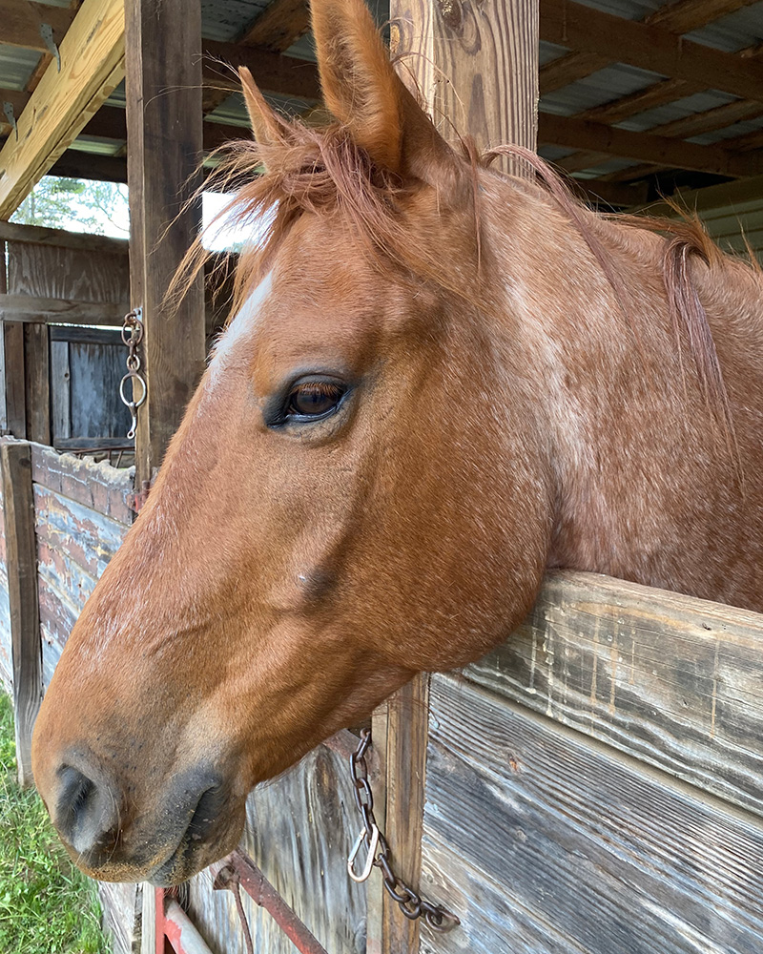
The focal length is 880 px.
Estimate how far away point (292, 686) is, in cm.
78.3
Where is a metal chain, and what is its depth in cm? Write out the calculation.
Location: (383, 851)
Edge pixels: (351, 756), (433, 929)
Span in the image = sqrt((433 - 351)^2 + (929 - 756)^2) = 191 px
True span ≈ 20.0 cm
Distance from the camera = focal length * true span / span in the image = 880 * 20.0 / 191 = 92.1 cm
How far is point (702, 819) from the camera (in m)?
0.63
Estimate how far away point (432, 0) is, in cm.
90.7
